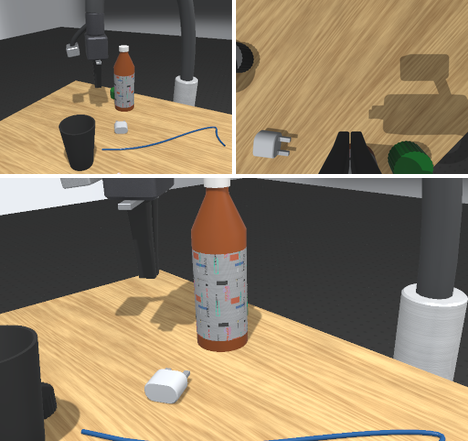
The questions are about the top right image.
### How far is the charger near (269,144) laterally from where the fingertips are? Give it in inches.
Roughly 4.4 inches left for the charger near (269,144).

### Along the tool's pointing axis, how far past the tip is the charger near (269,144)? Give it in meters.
0.064 meters in the pointing direction.

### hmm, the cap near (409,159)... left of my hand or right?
Confirmed: right.

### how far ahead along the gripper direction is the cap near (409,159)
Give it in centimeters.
6.2 centimeters forward.

